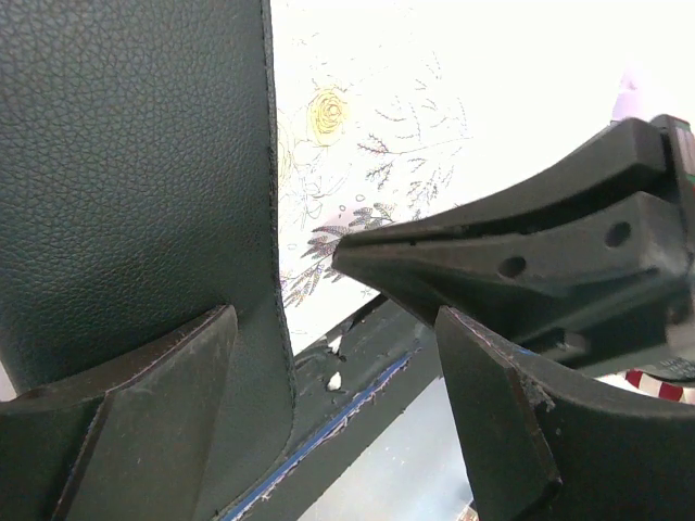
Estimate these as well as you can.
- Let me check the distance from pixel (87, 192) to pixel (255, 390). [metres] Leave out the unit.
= 0.109
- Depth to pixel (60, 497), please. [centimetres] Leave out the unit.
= 6.2
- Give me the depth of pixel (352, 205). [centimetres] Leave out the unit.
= 21.9
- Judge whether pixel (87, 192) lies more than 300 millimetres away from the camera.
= no
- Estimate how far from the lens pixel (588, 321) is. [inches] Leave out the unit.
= 5.6
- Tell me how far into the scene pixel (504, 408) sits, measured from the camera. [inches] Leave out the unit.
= 3.5
